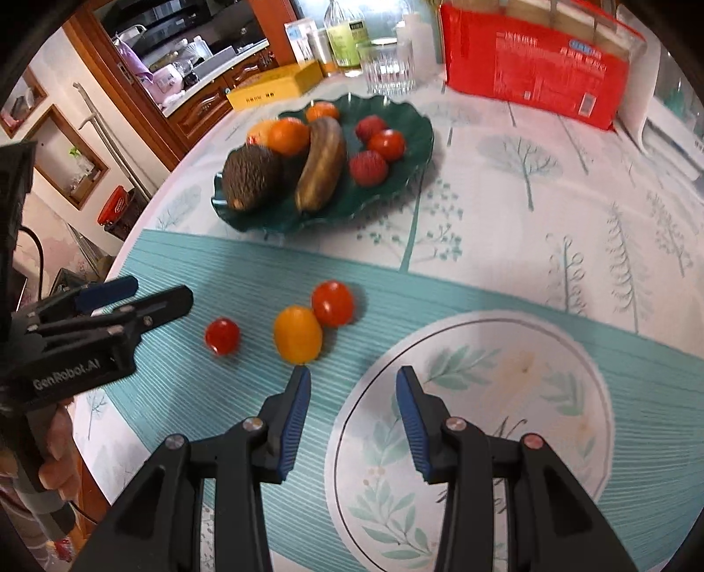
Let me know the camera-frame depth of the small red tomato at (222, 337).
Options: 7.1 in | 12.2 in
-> 7.1 in
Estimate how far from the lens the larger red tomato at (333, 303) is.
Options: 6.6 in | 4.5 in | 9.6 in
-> 6.6 in
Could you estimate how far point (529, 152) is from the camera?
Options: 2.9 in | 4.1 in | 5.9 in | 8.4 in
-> 8.4 in
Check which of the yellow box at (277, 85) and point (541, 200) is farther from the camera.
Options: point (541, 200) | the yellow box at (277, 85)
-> the yellow box at (277, 85)
